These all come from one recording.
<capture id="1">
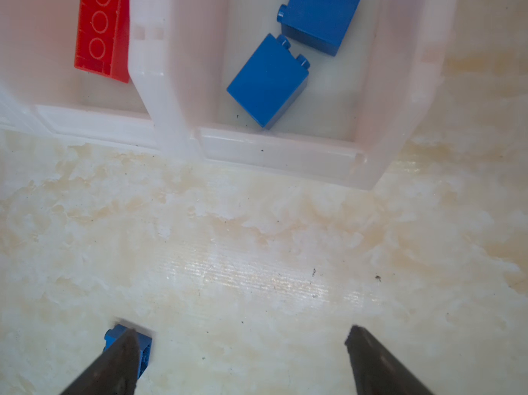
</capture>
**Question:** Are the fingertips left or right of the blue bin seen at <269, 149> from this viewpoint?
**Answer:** Left

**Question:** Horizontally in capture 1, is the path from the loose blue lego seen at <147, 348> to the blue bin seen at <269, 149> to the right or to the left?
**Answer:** Right

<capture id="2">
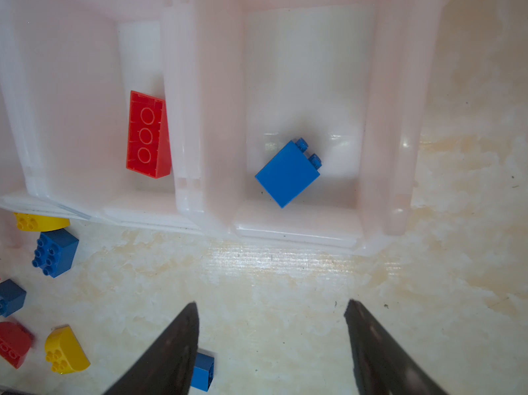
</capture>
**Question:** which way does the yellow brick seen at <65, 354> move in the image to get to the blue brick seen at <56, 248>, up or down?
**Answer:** Up

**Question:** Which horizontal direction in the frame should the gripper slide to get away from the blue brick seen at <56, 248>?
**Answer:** Right

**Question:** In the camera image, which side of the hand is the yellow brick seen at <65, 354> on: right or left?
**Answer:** Left

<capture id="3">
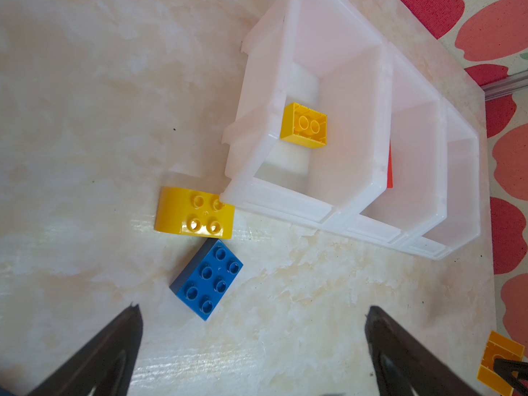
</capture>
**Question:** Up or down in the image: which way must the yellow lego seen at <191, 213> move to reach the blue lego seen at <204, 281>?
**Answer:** Down

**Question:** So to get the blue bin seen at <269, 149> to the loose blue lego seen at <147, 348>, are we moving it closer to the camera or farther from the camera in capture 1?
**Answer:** Farther

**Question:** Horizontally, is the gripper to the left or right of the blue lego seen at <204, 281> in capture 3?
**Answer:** Right

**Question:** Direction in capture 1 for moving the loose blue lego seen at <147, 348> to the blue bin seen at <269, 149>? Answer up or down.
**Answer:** Up

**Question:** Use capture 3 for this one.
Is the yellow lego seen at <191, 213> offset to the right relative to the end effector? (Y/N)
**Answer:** N

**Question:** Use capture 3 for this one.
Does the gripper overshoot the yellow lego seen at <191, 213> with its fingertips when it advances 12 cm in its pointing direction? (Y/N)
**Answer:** Y

